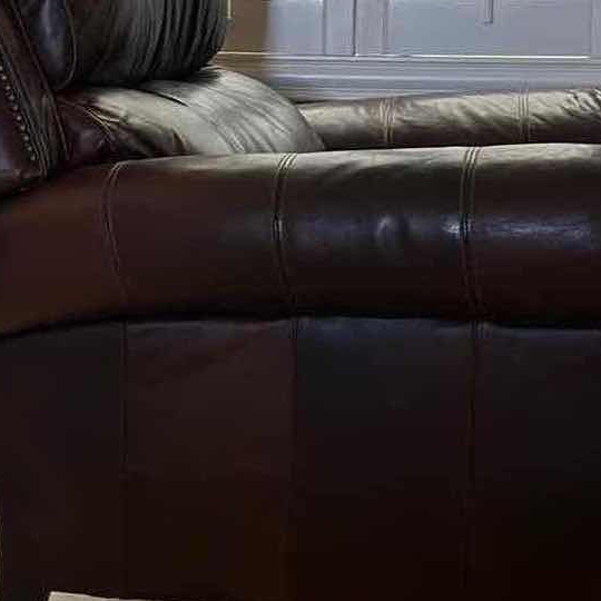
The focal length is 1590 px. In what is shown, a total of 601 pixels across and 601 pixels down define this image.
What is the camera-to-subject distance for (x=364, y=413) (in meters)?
1.71

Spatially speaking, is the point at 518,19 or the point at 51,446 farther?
the point at 518,19

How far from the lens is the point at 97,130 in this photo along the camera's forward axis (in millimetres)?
1789

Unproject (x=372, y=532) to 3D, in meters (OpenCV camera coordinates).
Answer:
(0.08, 0.25, 1.74)

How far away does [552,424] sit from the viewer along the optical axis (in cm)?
166

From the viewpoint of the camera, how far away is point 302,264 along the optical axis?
1657 millimetres

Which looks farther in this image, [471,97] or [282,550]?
[471,97]

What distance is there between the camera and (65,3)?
1.78m

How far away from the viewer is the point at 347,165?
5.50 feet

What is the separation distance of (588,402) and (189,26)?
91 cm

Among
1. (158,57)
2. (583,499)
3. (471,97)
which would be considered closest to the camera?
(583,499)

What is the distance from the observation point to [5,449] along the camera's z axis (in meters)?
1.83

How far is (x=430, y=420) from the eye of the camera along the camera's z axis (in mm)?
1693

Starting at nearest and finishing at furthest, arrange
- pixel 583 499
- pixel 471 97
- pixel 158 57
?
pixel 583 499 < pixel 158 57 < pixel 471 97

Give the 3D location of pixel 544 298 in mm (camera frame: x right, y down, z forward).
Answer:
(246, -2, 1604)

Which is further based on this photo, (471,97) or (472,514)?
(471,97)

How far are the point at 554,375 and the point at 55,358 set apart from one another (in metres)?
0.56

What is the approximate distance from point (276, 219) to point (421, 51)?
4.03 ft

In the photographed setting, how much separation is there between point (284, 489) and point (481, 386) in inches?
9.9

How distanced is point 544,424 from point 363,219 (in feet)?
0.94

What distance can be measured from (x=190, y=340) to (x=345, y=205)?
24 cm

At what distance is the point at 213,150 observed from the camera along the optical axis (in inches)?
76.8

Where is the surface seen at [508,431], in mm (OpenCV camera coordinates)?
(218, 137, 1675)
